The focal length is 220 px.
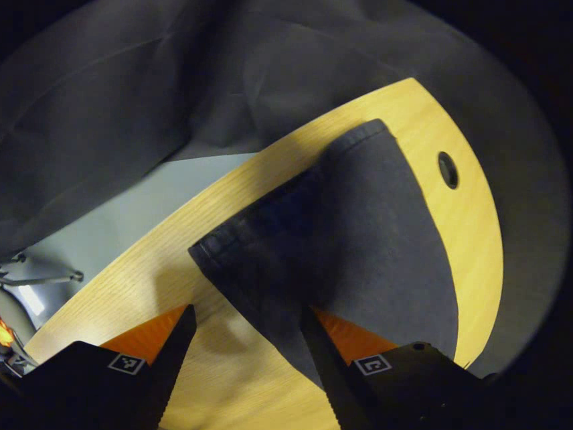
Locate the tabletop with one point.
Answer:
(447, 169)

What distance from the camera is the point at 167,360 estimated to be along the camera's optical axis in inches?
2.89

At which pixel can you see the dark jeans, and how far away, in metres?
[356,246], 0.168 metres

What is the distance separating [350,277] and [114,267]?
0.191m

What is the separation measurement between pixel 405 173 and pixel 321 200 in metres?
0.105

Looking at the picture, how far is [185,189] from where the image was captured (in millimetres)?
658

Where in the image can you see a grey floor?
(120, 213)

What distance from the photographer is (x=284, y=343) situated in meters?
0.149

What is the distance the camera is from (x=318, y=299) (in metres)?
0.157

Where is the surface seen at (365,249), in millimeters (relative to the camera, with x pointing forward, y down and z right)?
(170, 32, 68)

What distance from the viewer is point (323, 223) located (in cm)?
16.4

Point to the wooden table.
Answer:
(141, 287)

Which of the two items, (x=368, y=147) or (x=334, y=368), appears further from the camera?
(x=368, y=147)

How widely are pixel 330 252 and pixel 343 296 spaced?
1.76 inches

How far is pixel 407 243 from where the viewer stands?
185 millimetres

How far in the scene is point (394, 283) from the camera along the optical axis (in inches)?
6.98

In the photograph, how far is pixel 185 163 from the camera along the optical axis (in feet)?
2.132

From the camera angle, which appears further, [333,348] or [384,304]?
[384,304]

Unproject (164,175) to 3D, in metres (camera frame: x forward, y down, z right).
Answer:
(0.639, -0.163, -0.414)

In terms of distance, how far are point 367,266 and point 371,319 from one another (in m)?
0.061
